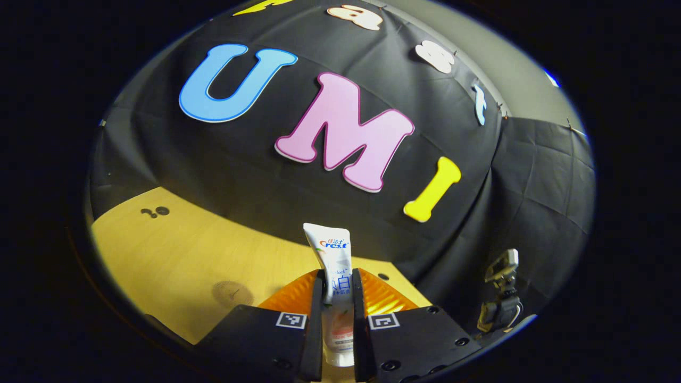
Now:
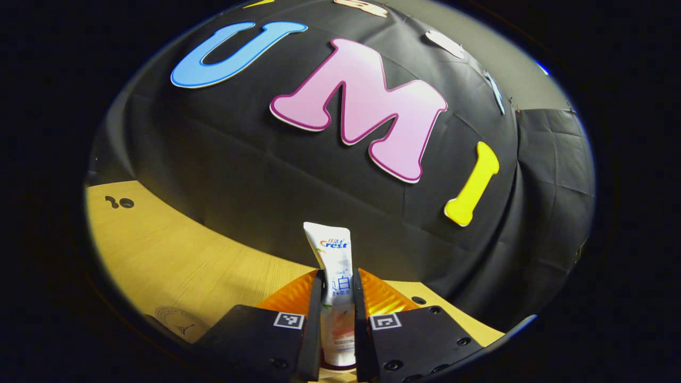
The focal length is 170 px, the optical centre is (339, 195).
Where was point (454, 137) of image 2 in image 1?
[417, 154]
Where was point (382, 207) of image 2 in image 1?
[352, 208]
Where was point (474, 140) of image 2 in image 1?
[437, 156]
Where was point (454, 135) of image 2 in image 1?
[417, 153]
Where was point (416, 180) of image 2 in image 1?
[378, 190]
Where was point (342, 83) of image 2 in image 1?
[326, 123]
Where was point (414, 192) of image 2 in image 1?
[376, 197]
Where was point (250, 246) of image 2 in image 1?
[265, 232]
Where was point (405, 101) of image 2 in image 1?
[374, 132]
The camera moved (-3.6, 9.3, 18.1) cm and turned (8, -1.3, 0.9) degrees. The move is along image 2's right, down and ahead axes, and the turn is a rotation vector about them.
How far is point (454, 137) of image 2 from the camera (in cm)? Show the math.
Match in image 1: (417, 154)
Lens distortion: too large to triangulate
Depth ≈ 36.8 cm
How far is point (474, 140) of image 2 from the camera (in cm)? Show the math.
Match in image 1: (437, 156)
Lens distortion: too large to triangulate
Depth ≈ 38.4 cm
